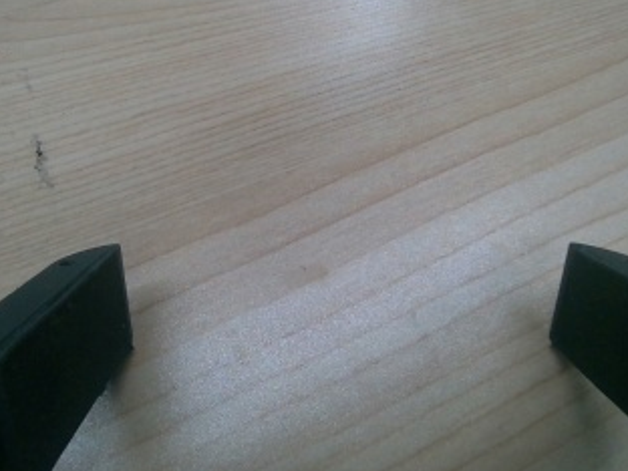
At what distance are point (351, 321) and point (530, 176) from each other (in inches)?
2.50

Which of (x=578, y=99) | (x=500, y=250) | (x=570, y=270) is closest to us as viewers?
(x=570, y=270)

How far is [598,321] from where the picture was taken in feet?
0.255

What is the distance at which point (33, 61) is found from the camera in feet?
0.424

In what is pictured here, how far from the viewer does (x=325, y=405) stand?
3.55 inches

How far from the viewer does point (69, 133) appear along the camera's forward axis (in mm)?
118

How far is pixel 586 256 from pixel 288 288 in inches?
2.32

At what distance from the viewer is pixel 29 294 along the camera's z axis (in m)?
0.063

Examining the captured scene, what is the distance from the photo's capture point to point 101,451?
0.084 meters

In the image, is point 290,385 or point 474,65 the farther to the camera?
point 474,65

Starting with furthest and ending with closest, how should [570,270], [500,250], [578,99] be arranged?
[578,99] > [500,250] > [570,270]

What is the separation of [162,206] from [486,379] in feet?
0.281

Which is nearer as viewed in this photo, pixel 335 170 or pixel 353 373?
pixel 353 373

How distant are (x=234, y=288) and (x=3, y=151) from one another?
0.077 meters

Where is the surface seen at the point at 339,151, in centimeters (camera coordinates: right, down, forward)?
(0.7, -2.3, 11.9)

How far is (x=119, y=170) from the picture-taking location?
113mm

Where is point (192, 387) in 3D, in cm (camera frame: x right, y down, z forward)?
(-2.6, 3.2, 9.0)

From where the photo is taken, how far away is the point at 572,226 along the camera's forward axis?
0.112m

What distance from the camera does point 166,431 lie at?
8.7cm

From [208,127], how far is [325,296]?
0.191 ft

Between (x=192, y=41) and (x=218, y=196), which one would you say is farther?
(x=192, y=41)

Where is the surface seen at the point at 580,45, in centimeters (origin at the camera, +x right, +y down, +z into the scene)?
(8.5, -6.1, 14.2)

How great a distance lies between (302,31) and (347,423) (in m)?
0.116
